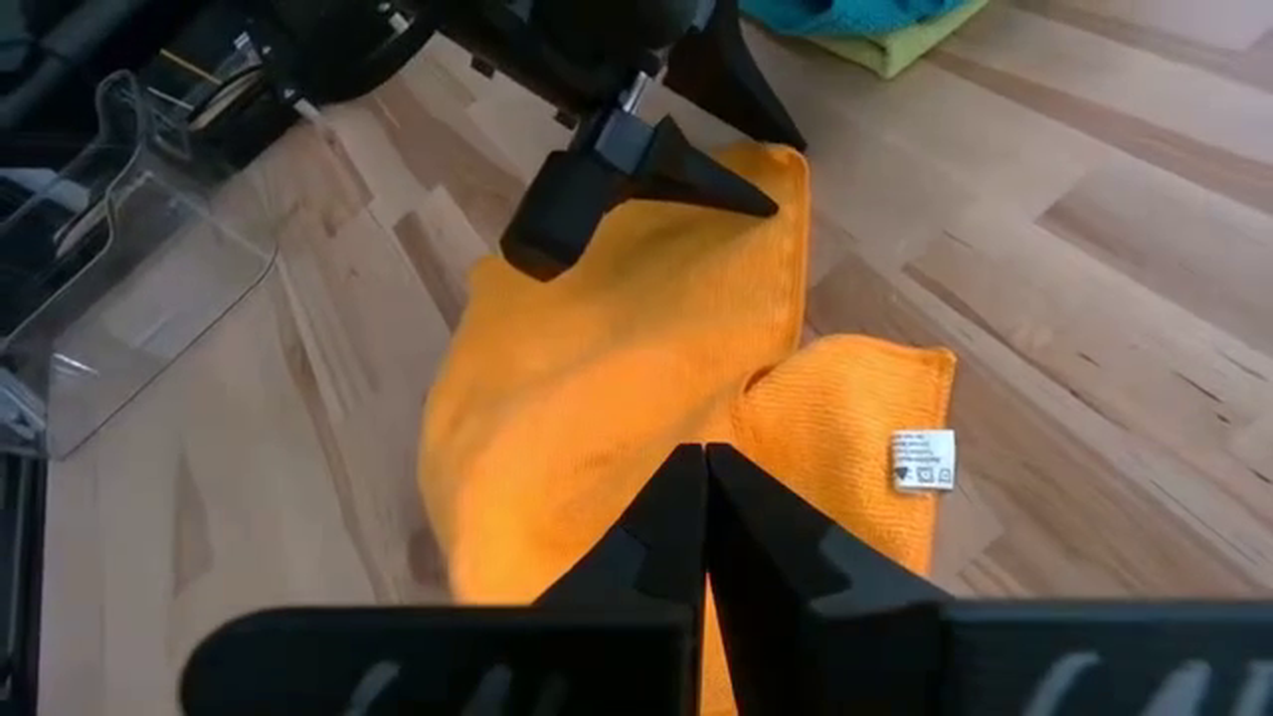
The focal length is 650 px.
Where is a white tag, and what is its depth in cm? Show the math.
Pixel: (919, 458)
Edge pixels: (892, 460), (955, 460)
Span in pixels = 955 - 892 = 63 px
Physical span ~ 2.1 cm
Distance from the camera = focal length * physical span / span in pixels = 650 * 2.1 / 63 = 21.7 cm
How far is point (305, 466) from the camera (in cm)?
35.7
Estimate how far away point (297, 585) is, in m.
0.32
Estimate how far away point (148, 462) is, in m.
0.42
